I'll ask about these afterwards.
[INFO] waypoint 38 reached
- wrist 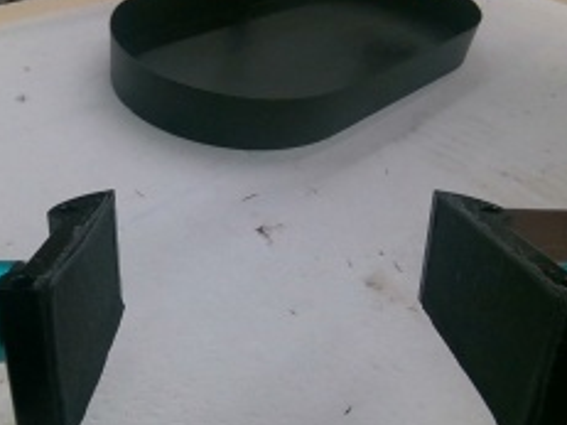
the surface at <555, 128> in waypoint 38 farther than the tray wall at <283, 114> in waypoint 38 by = 8.6 cm.
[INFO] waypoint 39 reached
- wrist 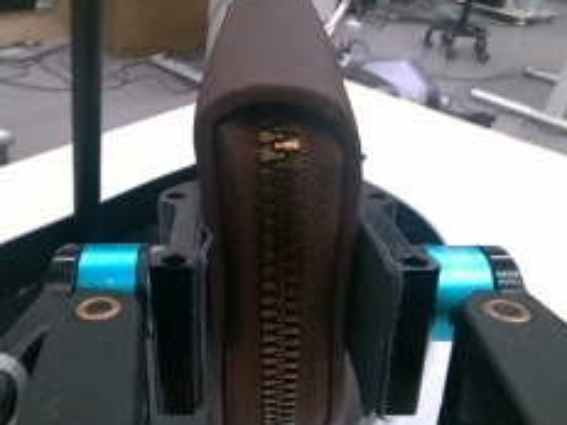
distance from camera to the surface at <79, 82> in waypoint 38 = 30.0 cm.
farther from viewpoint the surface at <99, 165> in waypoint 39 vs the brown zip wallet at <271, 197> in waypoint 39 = The surface at <99, 165> in waypoint 39.
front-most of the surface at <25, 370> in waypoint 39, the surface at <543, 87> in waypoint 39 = The surface at <25, 370> in waypoint 39.
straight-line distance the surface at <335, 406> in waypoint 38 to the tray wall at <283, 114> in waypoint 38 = 14.6 cm.
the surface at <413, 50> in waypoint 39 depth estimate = 326.1 cm.
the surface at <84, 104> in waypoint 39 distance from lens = 20.2 cm.
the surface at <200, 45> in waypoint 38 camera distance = 35.8 cm.
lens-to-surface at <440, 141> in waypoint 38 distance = 31.8 cm.
